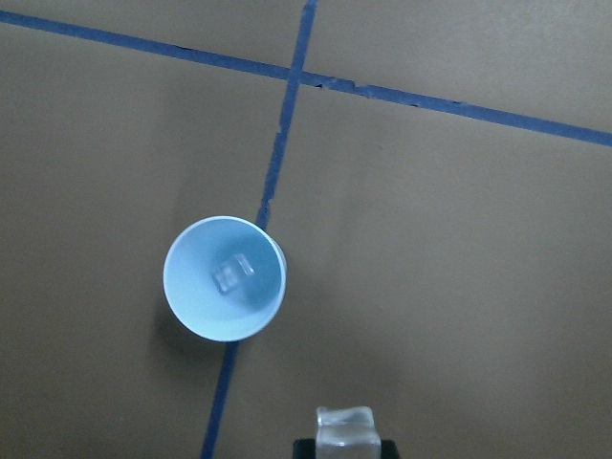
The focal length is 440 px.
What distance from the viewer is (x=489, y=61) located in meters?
0.340

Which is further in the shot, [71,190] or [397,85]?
[71,190]

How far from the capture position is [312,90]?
0.352 meters

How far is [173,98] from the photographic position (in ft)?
1.187

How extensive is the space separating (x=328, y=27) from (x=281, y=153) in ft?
0.349

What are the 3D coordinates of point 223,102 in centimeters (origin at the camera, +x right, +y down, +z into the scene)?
(-6.8, -10.1, 35.8)

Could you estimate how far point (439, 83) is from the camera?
0.343 meters

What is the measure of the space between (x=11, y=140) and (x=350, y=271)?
0.306 meters

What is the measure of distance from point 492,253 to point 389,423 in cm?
15.4

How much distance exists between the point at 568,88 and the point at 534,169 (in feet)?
0.219

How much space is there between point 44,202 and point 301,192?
21.7 cm

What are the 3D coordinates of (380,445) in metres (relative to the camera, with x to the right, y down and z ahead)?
(0.025, 0.075, 0.153)

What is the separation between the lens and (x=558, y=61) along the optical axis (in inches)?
13.19

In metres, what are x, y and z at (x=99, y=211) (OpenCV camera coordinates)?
(-0.172, -0.013, 0.367)

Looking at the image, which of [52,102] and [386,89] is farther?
[52,102]

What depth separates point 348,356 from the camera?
34.8 centimetres

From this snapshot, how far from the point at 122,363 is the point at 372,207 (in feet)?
0.788

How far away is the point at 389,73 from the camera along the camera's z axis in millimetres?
346

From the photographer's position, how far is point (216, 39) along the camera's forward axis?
0.359 m

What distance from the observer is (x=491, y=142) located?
0.339m

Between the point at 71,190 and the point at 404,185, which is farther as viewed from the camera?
the point at 71,190
